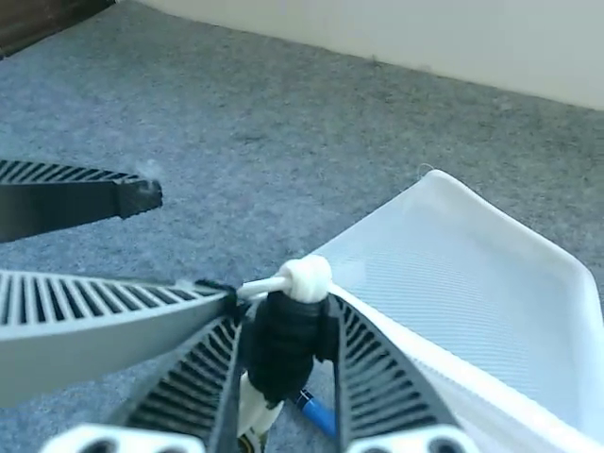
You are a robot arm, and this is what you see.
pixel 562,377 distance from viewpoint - 9.6 in
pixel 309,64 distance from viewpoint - 20.0 in
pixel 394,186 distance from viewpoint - 14.1 in
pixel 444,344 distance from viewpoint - 10.3 in
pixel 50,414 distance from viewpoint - 9.8 in
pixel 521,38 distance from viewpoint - 16.1 in
